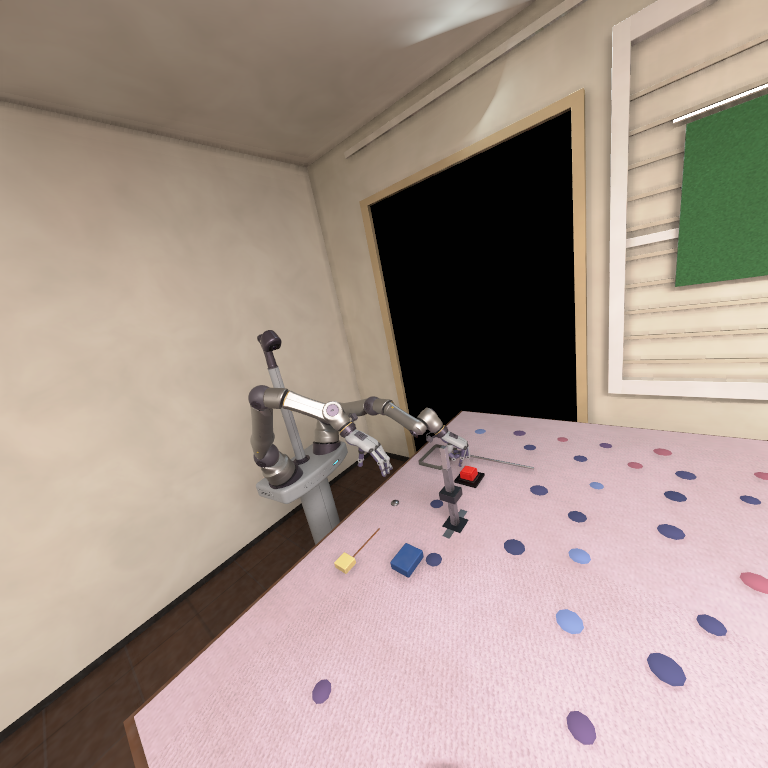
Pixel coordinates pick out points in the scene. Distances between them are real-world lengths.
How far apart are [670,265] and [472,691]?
180.9 cm

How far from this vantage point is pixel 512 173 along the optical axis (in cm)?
163.1

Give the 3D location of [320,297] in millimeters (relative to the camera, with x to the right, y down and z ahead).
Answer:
(-558, -760, 2646)

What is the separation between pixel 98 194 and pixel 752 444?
10.417ft

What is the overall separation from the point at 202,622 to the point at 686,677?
215.9 cm

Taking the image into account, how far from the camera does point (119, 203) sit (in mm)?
1618

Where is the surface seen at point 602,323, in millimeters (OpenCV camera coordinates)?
(1174, -325, 1617)

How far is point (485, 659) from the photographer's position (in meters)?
0.686

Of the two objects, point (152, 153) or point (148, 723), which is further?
point (152, 153)

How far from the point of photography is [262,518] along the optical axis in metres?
2.300

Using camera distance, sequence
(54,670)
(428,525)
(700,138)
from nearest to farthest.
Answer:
(428,525) → (700,138) → (54,670)

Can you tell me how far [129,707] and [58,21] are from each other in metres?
2.799

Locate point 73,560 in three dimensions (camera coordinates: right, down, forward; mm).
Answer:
(-1577, 896, 1529)

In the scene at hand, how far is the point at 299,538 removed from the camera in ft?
7.325

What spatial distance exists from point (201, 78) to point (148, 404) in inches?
65.62

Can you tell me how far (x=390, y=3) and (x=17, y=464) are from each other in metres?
2.586

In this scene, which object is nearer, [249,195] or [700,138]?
[700,138]

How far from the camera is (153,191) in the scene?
1.728 metres

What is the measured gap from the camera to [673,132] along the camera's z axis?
125.1 cm

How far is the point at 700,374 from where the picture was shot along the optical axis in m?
1.448

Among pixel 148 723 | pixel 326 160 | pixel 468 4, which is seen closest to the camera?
pixel 148 723

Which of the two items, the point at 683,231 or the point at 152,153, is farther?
the point at 152,153

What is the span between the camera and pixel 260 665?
767 millimetres
